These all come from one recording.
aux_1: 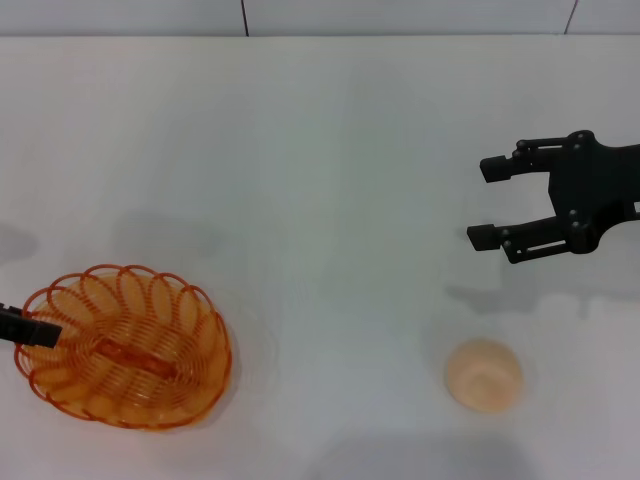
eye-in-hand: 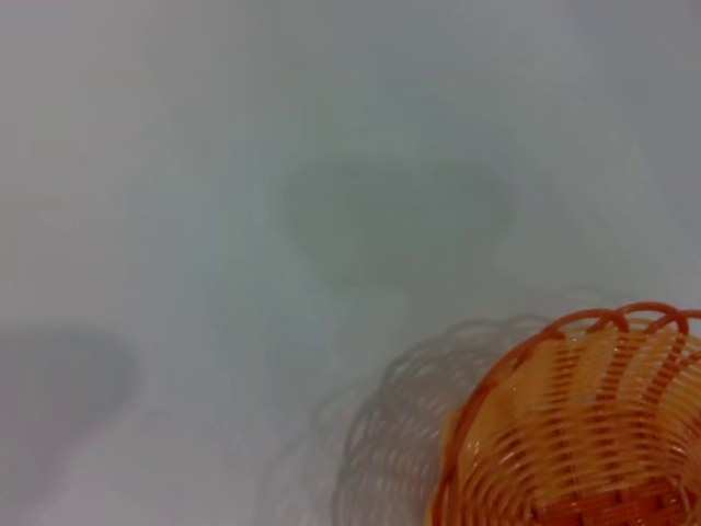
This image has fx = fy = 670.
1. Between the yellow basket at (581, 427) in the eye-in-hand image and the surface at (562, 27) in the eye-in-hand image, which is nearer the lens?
the yellow basket at (581, 427) in the eye-in-hand image
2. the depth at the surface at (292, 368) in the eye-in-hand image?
23.5 centimeters
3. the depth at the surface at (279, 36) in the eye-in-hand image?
28.9 centimeters
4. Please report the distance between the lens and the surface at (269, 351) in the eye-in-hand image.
23.4 centimeters
